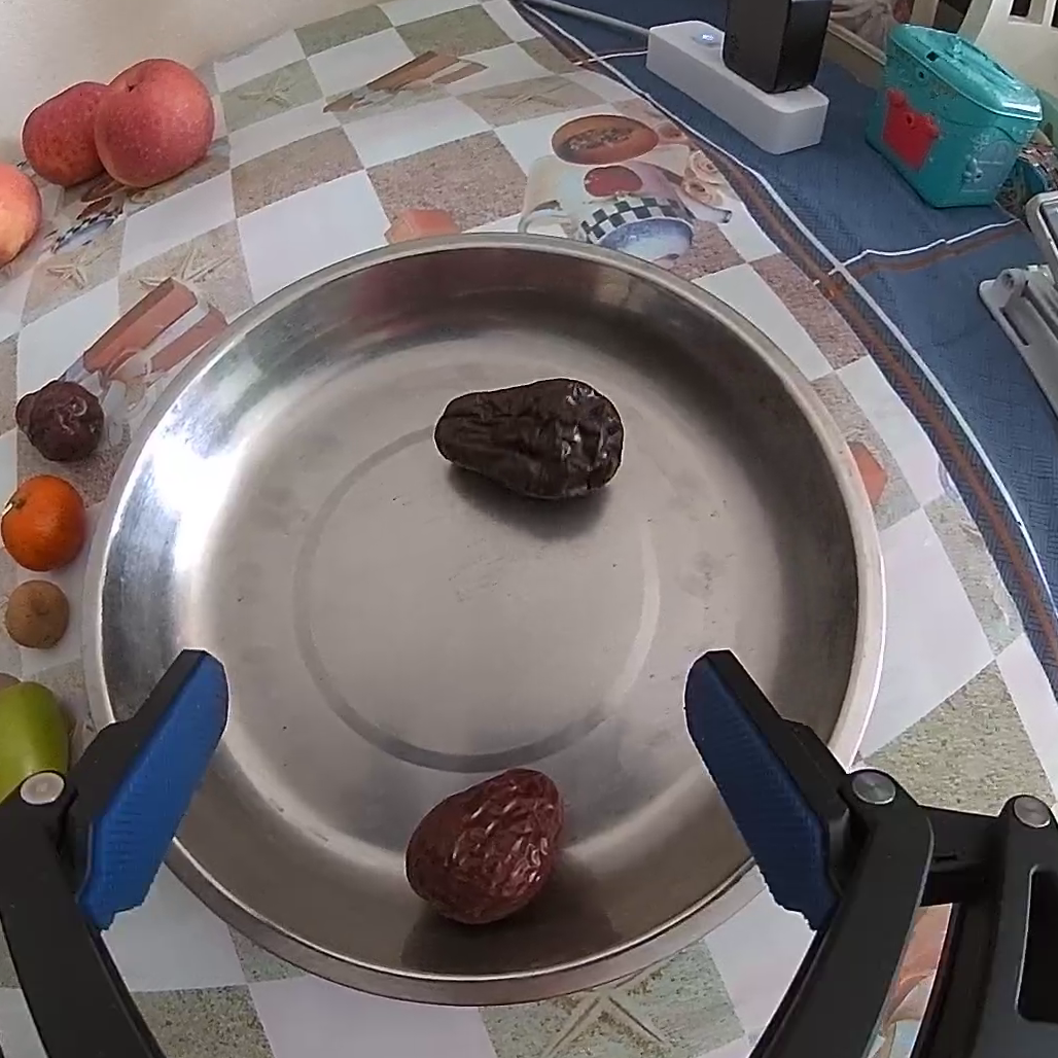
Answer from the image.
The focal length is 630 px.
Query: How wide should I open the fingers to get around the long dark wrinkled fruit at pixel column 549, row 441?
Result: The long dark wrinkled fruit at pixel column 549, row 441 is approximately 0.033 meters in width.
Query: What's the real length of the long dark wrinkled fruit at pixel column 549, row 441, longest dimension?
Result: At full length, the long dark wrinkled fruit at pixel column 549, row 441 measures close to 0.054 meters.
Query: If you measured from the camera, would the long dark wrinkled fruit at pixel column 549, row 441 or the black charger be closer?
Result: Between the black charger and the long dark wrinkled fruit at pixel column 549, row 441, the nearer to the camera turns out to be the long dark wrinkled fruit.
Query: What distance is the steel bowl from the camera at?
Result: The distance between the lens and the steel bowl is 0.186 meters.
